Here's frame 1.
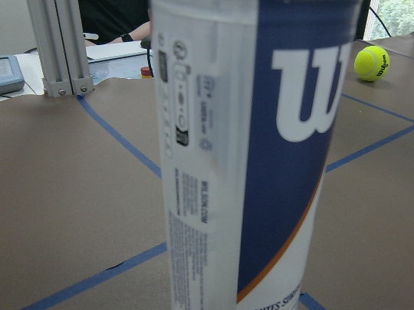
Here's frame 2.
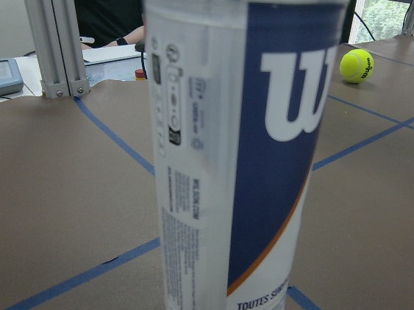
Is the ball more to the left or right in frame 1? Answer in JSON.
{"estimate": "right"}
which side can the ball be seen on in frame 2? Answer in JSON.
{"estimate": "right"}
